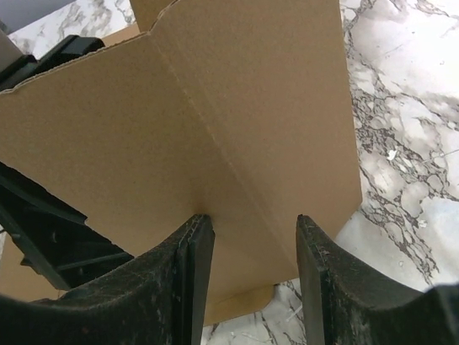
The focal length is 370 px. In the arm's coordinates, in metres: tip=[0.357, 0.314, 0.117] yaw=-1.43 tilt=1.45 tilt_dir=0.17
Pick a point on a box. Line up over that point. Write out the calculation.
Box: at (188, 123)
Where the gripper would land: (263, 237)
Error right in the image ≈ -0.003 m
Error up in the image ≈ 0.007 m
Image right, in the arm's axes = (cos(yaw), sin(yaw)) = (cos(-1.43), sin(-1.43)) = (0.140, -0.990)
Image up, in the arm's axes = (-sin(yaw), cos(yaw)) = (0.990, 0.140)
Move = error right · image right + error up · image up = -0.003 · (0.140, -0.990) + 0.007 · (0.990, 0.140) = (0.007, 0.004) m
Goal = tip + move = (0.357, 0.314) + (0.007, 0.004) = (0.364, 0.318) m
Distance to move = √(0.007² + 0.004²) = 0.008 m
Lined up to begin with (within 0.02 m)? 0.008 < 0.02, so yes
